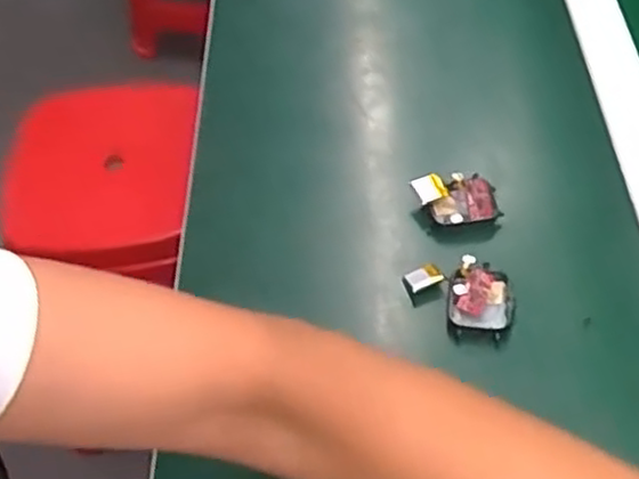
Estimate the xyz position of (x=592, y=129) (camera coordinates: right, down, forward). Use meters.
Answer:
(0.247, -0.099, 0.710)

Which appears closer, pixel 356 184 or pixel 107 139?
pixel 356 184

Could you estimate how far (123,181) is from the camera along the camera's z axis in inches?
39.88

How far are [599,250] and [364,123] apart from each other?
341mm

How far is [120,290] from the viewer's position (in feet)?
1.01

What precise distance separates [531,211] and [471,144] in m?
0.10

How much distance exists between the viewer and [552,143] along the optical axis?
2.397 feet

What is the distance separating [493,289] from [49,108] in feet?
2.36

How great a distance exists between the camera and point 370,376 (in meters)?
0.31

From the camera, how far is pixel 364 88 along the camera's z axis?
59.5 cm

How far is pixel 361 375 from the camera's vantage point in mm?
311

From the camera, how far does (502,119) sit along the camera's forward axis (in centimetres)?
71.6

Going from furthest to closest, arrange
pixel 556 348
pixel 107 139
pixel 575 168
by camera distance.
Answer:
1. pixel 107 139
2. pixel 556 348
3. pixel 575 168

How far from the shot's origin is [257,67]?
0.63 meters

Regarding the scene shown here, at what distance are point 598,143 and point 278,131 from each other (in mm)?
316

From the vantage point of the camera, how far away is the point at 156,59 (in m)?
1.74

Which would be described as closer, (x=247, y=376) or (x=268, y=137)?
(x=247, y=376)

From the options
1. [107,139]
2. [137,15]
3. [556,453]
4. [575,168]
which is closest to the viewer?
[556,453]

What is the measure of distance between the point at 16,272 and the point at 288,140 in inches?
12.65

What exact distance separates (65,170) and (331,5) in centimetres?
49.2

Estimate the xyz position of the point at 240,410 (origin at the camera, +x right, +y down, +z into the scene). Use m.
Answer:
(-0.031, 0.066, 0.308)

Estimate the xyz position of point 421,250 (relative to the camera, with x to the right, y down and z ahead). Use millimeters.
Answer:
(66, 7, 507)

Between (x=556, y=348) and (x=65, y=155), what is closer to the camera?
(x=556, y=348)
